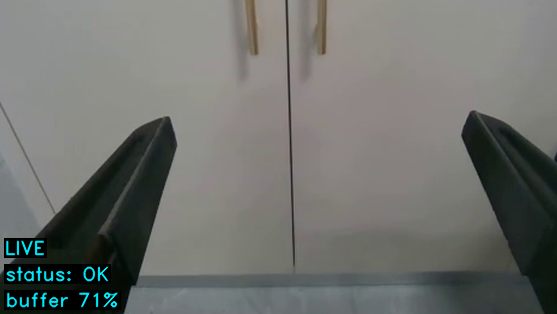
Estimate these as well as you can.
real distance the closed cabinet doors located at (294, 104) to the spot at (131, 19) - 225 millimeters
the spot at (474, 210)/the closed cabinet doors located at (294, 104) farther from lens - The spot at (474, 210)
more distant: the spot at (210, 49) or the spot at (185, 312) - The spot at (185, 312)
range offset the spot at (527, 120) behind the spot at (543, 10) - 94 millimeters
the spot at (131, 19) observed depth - 461 millimeters
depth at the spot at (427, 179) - 608 millimeters
